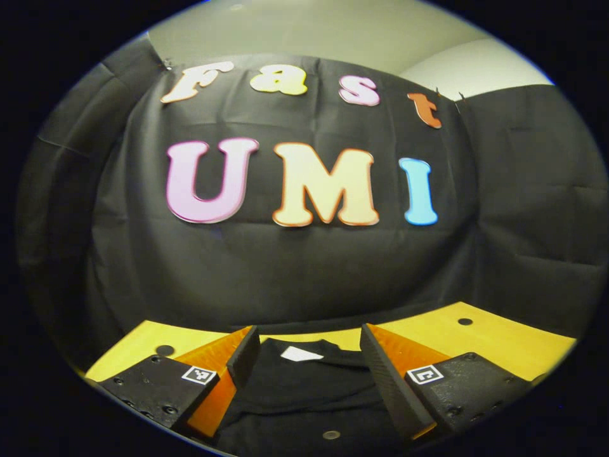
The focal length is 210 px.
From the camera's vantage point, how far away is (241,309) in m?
0.51

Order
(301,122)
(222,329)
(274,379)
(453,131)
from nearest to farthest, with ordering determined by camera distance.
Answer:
1. (274,379)
2. (222,329)
3. (301,122)
4. (453,131)

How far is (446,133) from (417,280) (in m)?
0.83

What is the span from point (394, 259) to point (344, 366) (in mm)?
419

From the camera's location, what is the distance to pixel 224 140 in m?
0.53

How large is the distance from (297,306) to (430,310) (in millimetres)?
570

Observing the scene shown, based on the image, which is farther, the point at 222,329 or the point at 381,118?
the point at 381,118

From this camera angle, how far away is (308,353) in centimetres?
35.3

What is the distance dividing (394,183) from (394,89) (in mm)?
609

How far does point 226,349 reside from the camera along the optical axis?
0.09 metres

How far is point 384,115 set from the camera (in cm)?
64.7

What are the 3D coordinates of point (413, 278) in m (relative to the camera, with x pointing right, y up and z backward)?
(0.392, -0.204, -0.624)

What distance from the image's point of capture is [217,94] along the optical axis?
1.767ft

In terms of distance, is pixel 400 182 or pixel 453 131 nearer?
pixel 400 182

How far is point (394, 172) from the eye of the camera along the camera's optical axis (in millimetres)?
627

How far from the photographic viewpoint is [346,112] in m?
0.62

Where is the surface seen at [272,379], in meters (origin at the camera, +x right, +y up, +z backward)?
(-0.061, -0.303, -0.256)

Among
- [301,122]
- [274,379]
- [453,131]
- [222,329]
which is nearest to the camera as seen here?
[274,379]

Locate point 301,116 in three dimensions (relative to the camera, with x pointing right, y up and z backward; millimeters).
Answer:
(-16, 436, -589)

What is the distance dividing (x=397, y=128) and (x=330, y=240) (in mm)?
584

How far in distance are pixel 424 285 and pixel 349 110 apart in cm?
82.0

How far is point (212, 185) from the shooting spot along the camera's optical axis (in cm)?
52.0

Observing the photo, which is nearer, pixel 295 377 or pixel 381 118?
pixel 295 377
